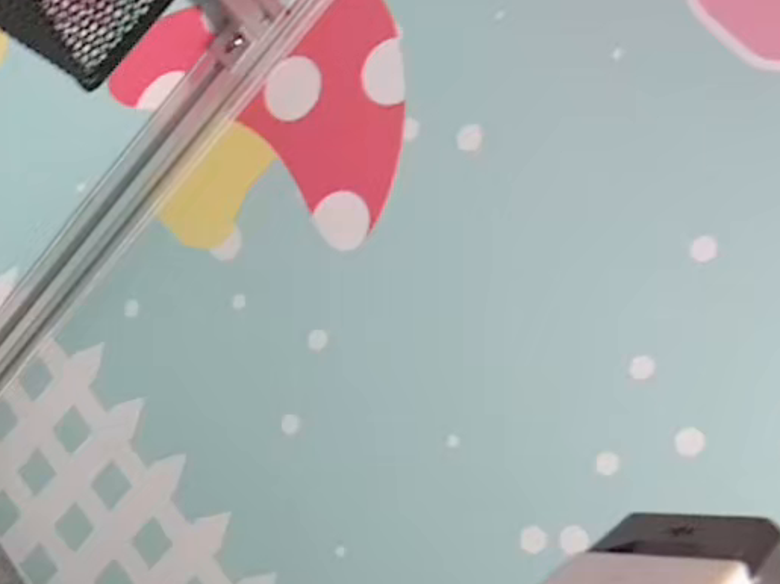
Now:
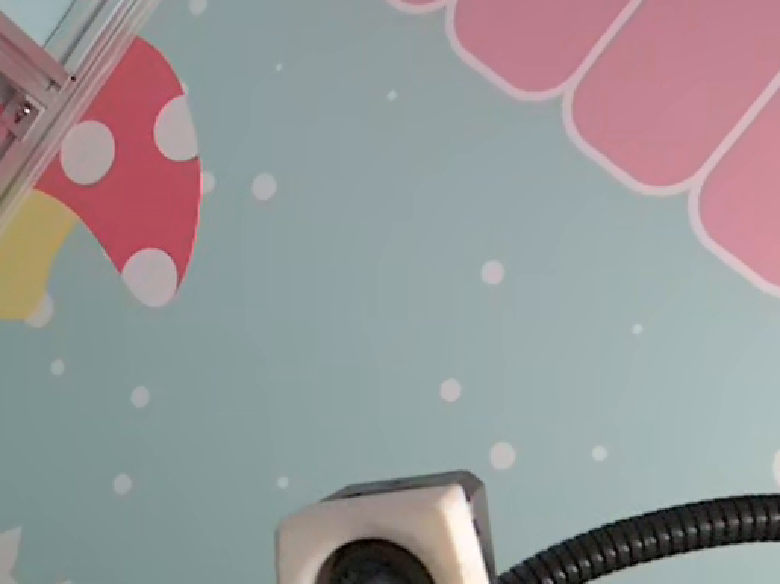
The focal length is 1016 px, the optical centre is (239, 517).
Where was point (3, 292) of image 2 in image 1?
[193, 222]
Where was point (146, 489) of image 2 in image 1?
[314, 432]
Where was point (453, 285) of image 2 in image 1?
[660, 258]
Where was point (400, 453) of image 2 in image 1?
[584, 431]
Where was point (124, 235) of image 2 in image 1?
[320, 175]
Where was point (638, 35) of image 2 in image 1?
out of view
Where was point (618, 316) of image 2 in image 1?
out of view
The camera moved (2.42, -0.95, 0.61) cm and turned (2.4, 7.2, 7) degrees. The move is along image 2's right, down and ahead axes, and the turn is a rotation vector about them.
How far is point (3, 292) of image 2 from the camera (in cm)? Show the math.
In image 1: (193, 222)
Lens distortion: small, but non-square pixels can throw off triangulation
Depth ≈ 81.9 cm
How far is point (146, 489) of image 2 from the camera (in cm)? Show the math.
In image 1: (314, 432)
Lens distortion: small
Without the rotation = (314, 432) rotated by (-2.4, -7.2, -7) degrees = (178, 474)
Disparity in x = 178 - 146 = 32 px
Pixels from centre = 178 - 239 = -61 px
Depth = (focal length × move right - pixels from centre × move ahead) / disparity = (1016 × 2.42 - (-61) × 0.61) / 32 = (2458.72 - (-37.21)) / 32 = 2495.93 / 32 = 78.0 cm
